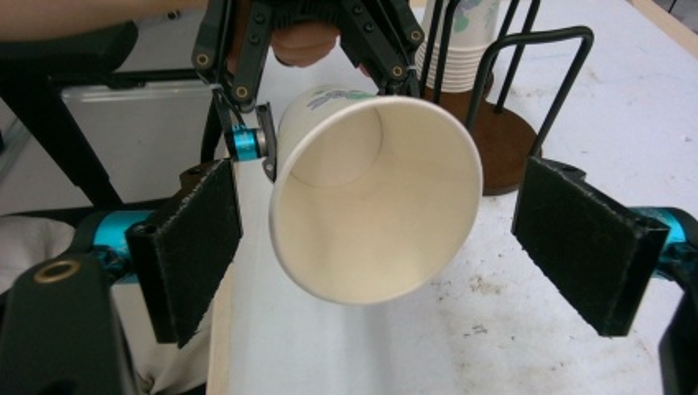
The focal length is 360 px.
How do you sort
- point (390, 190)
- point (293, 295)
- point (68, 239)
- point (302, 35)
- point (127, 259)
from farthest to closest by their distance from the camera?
point (68, 239), point (293, 295), point (302, 35), point (390, 190), point (127, 259)

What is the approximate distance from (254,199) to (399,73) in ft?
0.552

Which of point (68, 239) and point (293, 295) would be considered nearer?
point (293, 295)

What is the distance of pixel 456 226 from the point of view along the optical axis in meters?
0.125

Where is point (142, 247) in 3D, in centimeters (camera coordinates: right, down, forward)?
(-3.8, 0.9, 6.6)

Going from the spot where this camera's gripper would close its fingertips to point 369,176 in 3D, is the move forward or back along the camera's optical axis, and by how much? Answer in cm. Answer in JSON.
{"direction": "forward", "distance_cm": 4.5}

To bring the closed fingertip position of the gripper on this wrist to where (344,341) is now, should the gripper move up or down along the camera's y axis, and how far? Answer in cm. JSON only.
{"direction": "down", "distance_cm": 8.6}

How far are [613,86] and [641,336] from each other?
266 millimetres

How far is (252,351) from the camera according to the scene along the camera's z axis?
0.746ft

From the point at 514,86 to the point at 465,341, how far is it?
0.896 ft

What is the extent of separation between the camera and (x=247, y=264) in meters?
0.263

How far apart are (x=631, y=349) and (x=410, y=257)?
193 millimetres

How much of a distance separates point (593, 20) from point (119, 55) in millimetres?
560

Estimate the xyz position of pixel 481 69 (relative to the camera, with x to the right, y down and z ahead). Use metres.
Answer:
(0.082, -0.078, 0.220)

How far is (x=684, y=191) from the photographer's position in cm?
29.2

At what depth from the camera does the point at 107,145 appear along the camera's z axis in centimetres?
119.7

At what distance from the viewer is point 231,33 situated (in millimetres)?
168

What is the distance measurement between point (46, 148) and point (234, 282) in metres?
0.449

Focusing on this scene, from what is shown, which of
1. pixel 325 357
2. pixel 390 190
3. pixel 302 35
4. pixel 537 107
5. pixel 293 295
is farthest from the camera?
pixel 537 107

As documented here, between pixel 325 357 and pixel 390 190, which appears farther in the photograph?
pixel 325 357

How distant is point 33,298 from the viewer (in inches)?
2.22

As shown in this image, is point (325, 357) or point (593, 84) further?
point (593, 84)

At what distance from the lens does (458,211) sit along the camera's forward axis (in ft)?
0.408

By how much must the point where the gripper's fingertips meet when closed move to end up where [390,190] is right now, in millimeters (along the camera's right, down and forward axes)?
(9, -9, 37)

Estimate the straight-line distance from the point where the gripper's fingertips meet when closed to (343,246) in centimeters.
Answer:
3.0

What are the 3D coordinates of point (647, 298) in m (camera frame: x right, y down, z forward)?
(0.203, 0.069, 0.241)

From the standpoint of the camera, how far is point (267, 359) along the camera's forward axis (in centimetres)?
22.4
